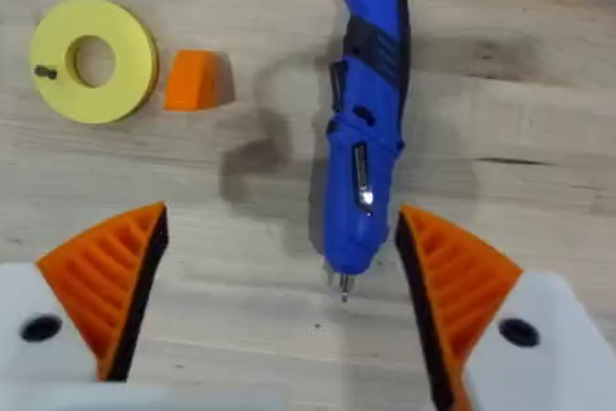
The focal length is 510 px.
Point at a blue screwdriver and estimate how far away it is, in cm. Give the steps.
Pixel: (370, 71)
Endpoints: (328, 138), (401, 142)
Size in pixels = √((401 − 328)² + (142 − 138)²) = 73 px
Real size ≈ 5.1 cm
Depth = focal length × real size ÷ size in pixels = 510 × 5.1 ÷ 73 = 35.6 cm
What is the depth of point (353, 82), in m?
0.35
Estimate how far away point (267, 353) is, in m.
0.42
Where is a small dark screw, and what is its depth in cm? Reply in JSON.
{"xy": [44, 71], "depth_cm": 35.8}
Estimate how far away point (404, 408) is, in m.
0.43
